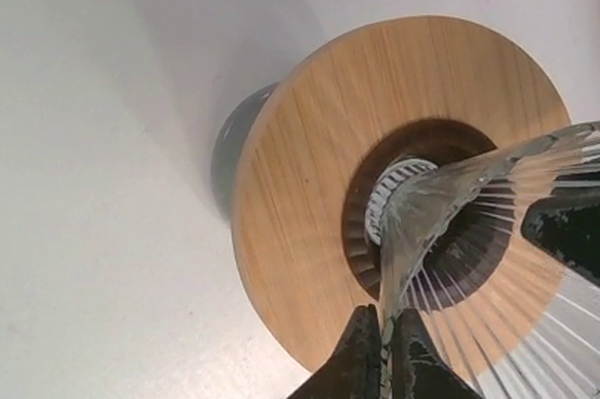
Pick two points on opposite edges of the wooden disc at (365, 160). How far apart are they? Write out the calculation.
Physical size ≈ 10.5 cm
Opposite edges: (243, 280), (495, 33)
Apparent size = √((495 − 243)² + (280 − 33)²) = 353 px
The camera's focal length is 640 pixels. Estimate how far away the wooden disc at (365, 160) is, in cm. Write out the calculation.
Depth = focal length × physical size / apparent size = 640 × 10.5 / 353 = 19.0 cm
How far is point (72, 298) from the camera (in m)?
0.29
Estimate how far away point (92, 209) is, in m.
0.28
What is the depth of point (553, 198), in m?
0.17
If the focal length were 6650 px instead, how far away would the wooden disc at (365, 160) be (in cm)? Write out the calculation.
Depth = focal length × physical size / apparent size = 6650 × 10.5 / 353 = 197.8 cm
